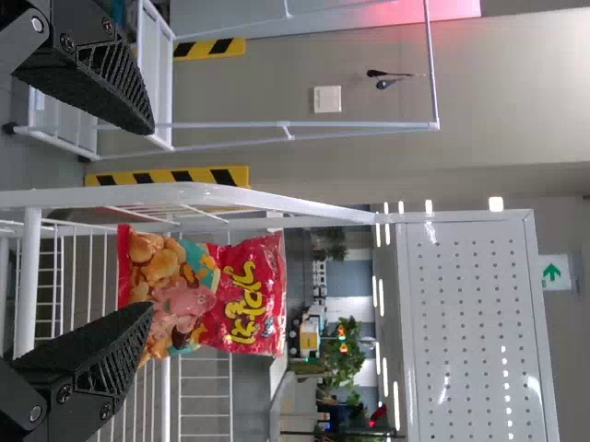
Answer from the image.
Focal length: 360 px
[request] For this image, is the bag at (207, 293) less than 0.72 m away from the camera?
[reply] yes
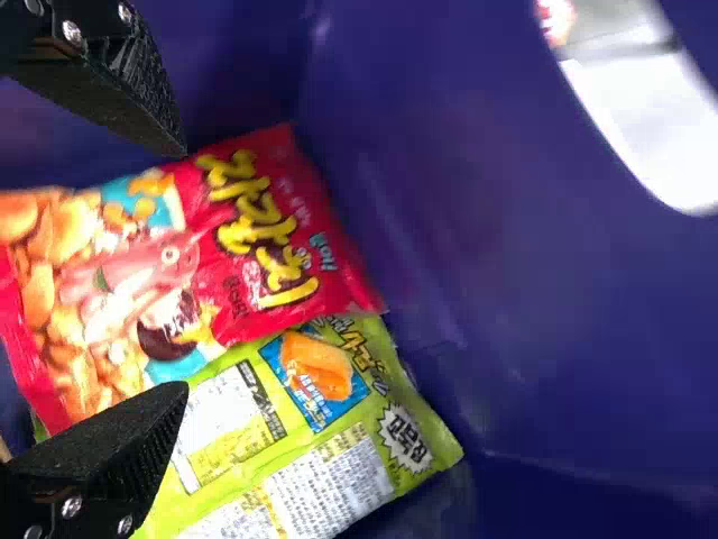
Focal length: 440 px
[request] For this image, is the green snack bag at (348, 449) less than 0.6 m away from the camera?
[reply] yes
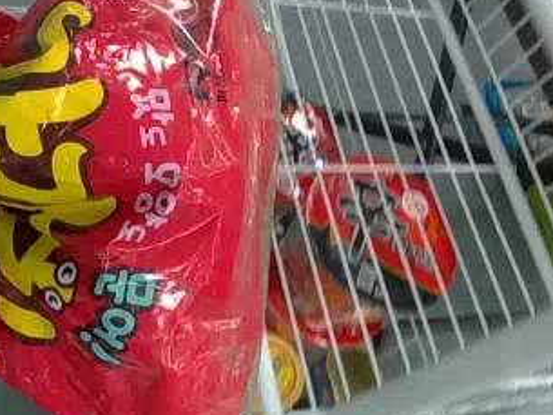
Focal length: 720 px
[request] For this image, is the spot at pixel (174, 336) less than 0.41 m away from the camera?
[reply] yes
